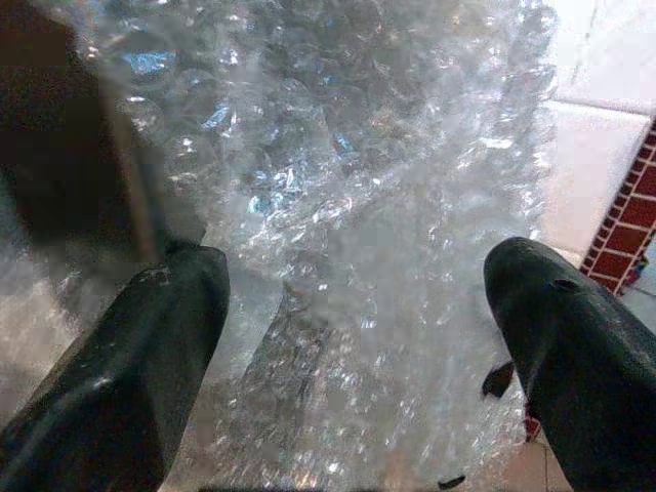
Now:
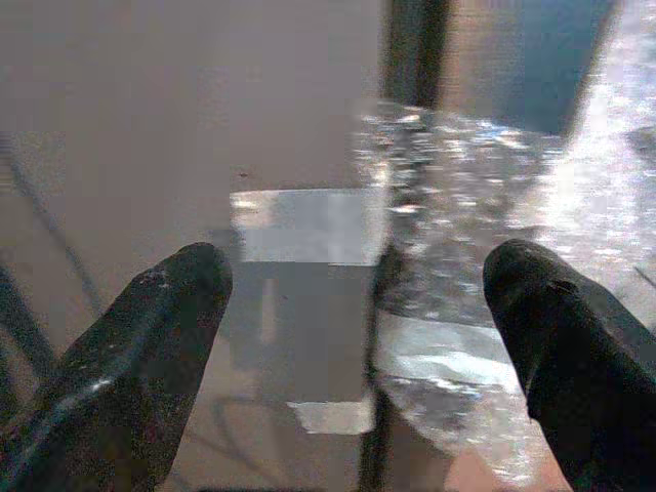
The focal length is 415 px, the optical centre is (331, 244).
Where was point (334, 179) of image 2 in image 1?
out of view
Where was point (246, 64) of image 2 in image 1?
out of view
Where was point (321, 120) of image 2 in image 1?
out of view
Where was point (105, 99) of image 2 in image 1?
out of view
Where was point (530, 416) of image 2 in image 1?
on the gripper
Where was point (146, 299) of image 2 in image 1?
on the gripper
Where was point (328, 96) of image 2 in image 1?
out of view
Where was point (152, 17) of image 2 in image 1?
out of view
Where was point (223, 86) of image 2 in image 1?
out of view
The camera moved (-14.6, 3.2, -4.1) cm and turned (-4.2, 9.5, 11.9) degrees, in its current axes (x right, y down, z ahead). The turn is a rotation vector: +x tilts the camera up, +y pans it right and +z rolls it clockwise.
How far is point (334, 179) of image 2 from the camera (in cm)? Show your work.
In image 1: out of view, so can't triangulate
Estimated depth ~ 15.2 cm
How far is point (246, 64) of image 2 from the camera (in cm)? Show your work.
In image 1: out of view, so can't triangulate
Estimated depth ~ 13.1 cm
